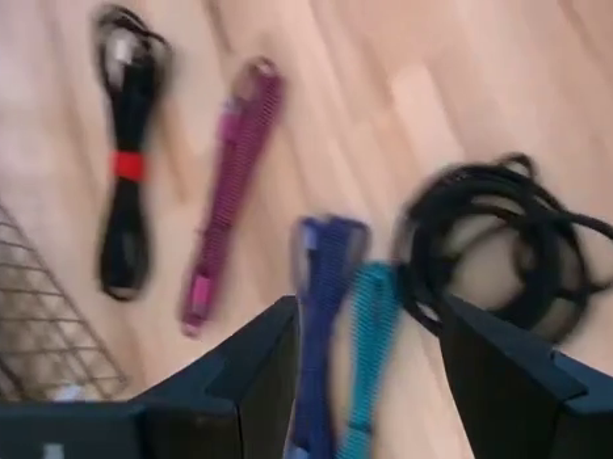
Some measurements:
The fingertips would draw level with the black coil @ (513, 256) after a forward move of 96 millimeters.
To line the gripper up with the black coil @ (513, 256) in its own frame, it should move 77 millimeters right and 24 millimeters down.
